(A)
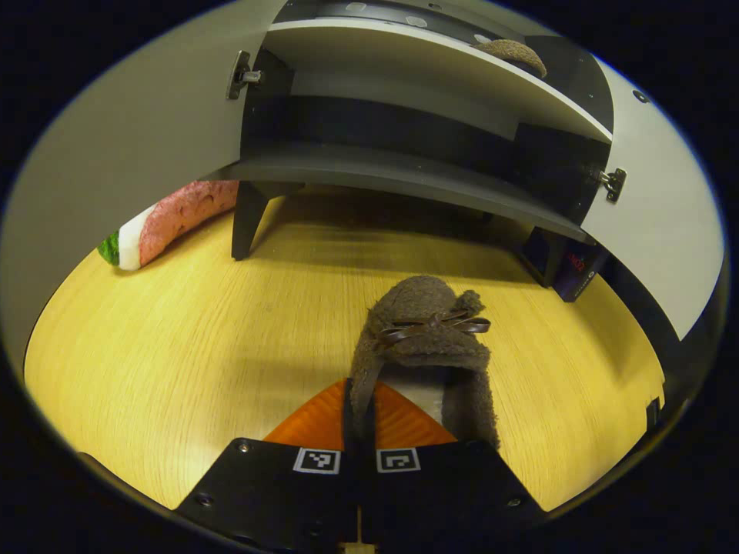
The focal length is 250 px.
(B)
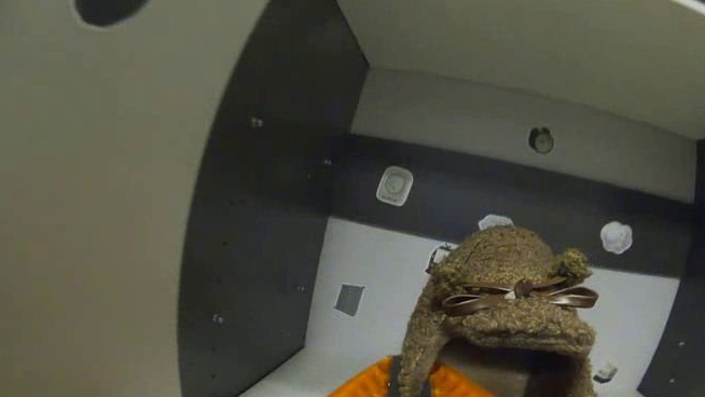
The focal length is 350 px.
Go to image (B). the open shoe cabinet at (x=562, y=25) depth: 21.7 centimetres
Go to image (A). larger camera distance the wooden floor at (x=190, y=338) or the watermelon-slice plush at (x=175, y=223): The watermelon-slice plush
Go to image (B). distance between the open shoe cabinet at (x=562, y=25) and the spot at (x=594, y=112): 16.1 centimetres
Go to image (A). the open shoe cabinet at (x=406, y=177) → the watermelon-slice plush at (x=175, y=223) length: 29.0 centimetres
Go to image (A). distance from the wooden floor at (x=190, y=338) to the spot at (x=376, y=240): 26.2 centimetres
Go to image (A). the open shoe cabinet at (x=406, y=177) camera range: 22.0 centimetres
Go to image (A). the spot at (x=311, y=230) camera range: 32.5 centimetres
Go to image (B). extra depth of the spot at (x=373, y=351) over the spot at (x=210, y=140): 21.8 centimetres
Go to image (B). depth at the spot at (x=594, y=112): 32.1 centimetres
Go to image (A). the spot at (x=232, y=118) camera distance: 13.4 centimetres
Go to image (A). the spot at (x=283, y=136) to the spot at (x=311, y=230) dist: 23.4 centimetres
